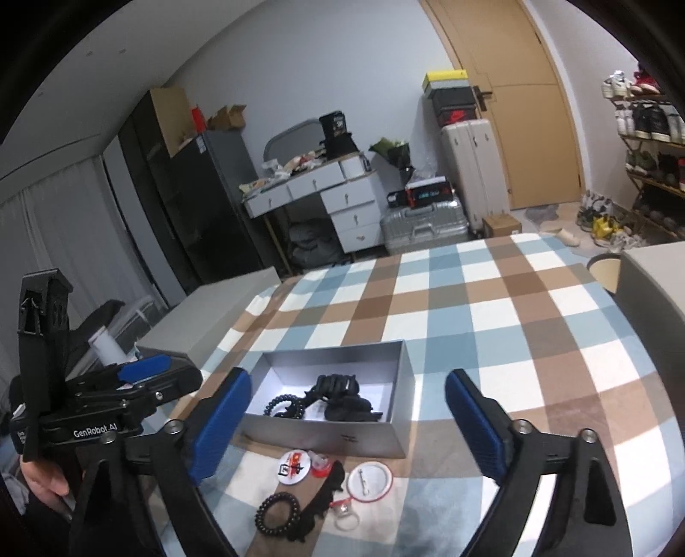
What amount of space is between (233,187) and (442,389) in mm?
2072

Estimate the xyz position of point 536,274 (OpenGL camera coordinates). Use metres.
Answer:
(0.303, 0.039, -0.349)

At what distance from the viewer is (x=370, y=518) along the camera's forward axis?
15.9 centimetres

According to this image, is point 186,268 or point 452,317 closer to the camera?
point 452,317

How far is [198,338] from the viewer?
0.48 meters

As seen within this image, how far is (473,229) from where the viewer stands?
1445mm

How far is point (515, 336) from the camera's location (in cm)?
27.1

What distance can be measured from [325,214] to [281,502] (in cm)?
209.0

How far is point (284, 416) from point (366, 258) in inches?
62.86

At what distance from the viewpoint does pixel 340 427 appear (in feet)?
0.62

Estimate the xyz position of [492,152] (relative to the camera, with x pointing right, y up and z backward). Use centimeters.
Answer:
(81.3, 82.4, -117.4)

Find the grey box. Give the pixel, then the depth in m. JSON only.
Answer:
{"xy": [343, 441], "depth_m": 0.204}

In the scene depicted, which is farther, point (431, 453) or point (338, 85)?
point (338, 85)

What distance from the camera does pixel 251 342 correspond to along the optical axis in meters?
0.48

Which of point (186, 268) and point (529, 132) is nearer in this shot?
point (529, 132)

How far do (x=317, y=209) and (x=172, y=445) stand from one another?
7.229 ft

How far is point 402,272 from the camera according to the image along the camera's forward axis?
1.692 ft

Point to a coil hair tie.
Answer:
[277, 513]

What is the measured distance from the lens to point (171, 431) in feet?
0.20
